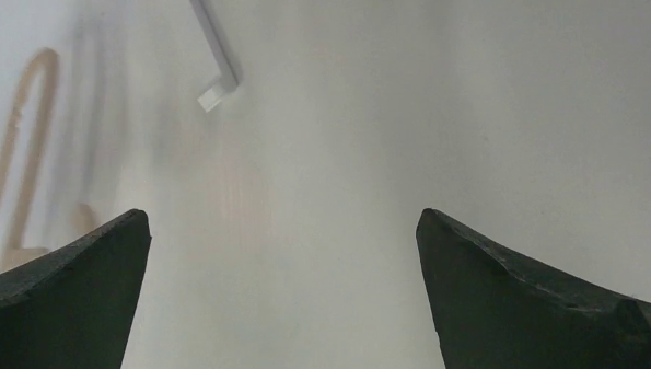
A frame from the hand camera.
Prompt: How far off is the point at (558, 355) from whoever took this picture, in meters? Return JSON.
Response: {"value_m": 0.077}

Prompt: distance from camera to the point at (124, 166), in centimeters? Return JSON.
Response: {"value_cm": 45.1}

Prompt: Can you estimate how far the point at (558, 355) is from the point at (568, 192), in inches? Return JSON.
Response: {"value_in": 9.2}

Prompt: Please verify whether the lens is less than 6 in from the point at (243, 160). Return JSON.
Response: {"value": false}

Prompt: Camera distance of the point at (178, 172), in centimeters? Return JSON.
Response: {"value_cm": 41.9}

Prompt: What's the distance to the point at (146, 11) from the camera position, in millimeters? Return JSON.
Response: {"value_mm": 481}

